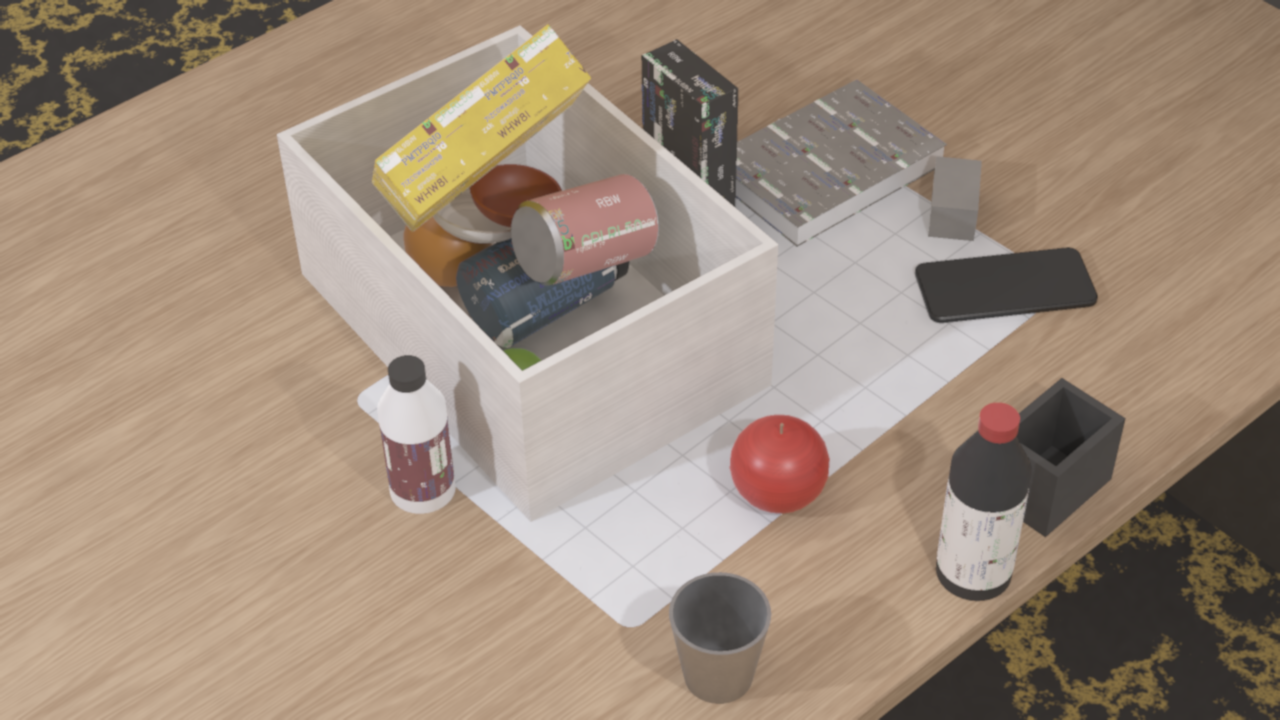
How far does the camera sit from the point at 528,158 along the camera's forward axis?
200.0 cm

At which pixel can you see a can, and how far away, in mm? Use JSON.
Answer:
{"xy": [584, 229], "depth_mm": 1708}

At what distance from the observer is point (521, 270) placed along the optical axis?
1.791 meters

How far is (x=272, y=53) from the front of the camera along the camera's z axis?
215.7 cm

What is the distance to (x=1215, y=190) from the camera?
1.985m

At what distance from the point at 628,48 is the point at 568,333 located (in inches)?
16.98

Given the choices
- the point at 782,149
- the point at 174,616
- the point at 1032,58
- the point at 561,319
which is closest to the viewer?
the point at 174,616

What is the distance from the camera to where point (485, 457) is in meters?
1.726

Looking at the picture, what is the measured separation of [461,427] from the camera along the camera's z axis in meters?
1.742

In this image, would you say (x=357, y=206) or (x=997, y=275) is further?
(x=997, y=275)

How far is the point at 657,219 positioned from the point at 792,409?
207 mm

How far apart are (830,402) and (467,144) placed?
1.310 feet

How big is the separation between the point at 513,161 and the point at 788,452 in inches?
19.56

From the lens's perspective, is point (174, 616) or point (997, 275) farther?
point (997, 275)

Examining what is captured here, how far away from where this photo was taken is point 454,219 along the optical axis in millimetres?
1834

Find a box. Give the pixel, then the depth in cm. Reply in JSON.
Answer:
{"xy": [692, 114], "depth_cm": 184.2}

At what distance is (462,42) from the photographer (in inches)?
85.29

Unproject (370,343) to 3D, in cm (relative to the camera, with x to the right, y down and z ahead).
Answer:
(-24.4, -1.5, 184.4)

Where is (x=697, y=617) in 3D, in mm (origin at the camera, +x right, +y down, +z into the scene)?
(45, 200, 1583)
